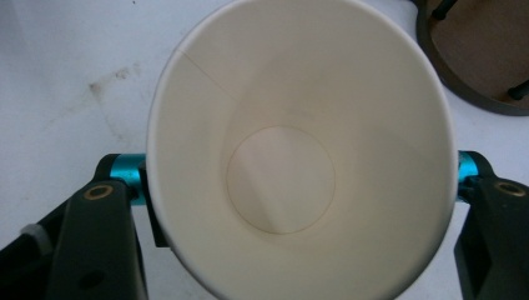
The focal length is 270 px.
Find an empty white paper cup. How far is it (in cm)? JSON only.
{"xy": [300, 155], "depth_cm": 11.7}
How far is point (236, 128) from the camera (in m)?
0.100
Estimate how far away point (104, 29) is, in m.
0.165
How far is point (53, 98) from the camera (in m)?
0.151
